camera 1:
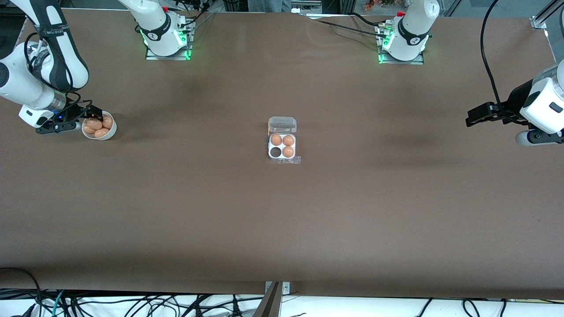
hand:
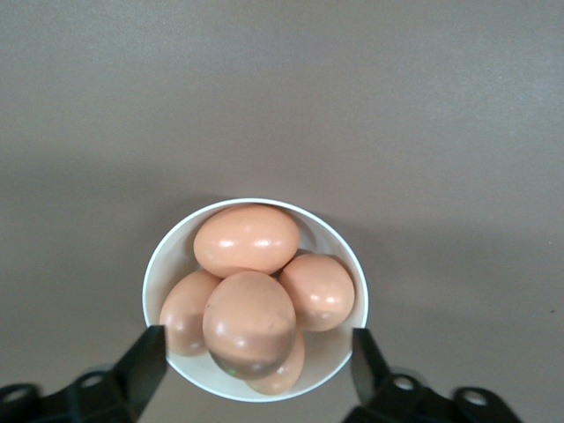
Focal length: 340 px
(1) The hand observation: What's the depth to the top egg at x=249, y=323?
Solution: 15.6 cm.
